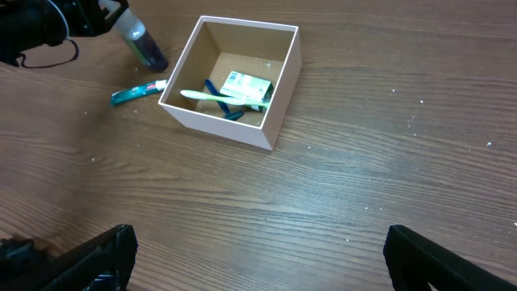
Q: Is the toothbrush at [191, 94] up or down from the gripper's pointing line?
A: Down
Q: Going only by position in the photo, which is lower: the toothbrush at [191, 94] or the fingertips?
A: The fingertips
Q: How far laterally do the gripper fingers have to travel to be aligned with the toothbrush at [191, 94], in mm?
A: Left 120 millimeters
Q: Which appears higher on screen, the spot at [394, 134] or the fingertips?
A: The spot at [394, 134]
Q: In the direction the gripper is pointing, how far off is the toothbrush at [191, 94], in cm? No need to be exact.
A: Approx. 39 centimeters
